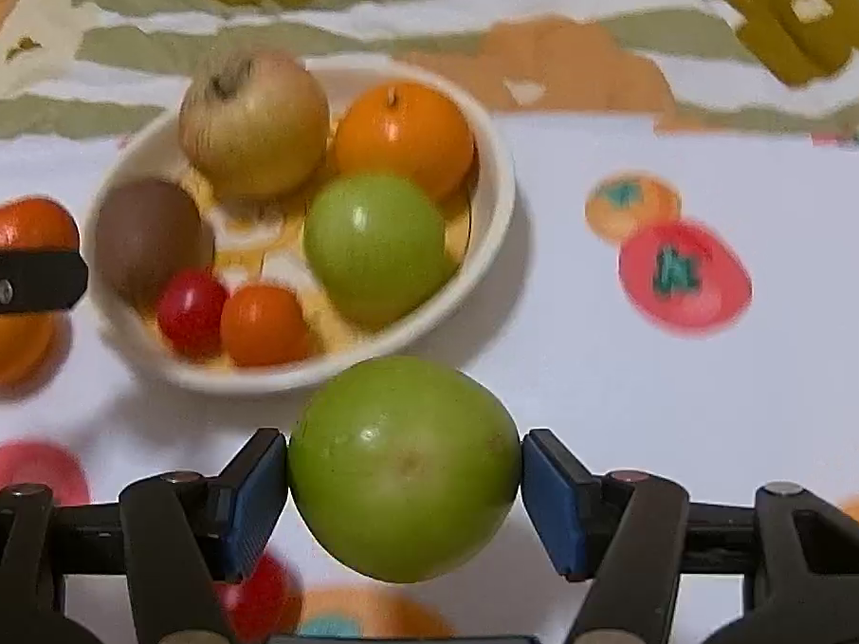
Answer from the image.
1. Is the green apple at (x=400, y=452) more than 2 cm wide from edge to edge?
yes
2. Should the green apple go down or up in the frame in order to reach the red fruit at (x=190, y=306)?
up
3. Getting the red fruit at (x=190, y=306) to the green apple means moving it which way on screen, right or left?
right
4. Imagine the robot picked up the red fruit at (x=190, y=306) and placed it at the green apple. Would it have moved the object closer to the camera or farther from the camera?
closer
